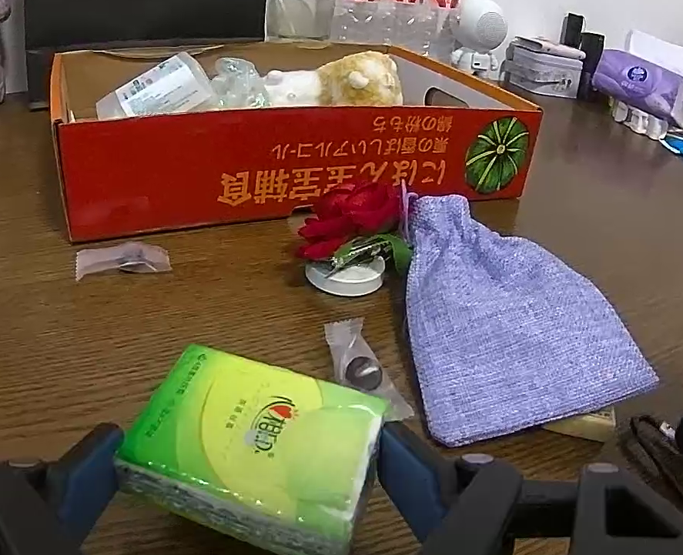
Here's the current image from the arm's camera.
Q1. Can you tell how far the point at <279, 188> is from the camera in cm? Just the number.
A1. 33.5

Q2. Which would the camera see as farther away: the point at <557, 328> or the point at <386, 422>?
A2. point at <557, 328>

Q3. how far away is the point at <218, 14> from the camera in this shot
In cm, please. Just the number.
A3. 55.5

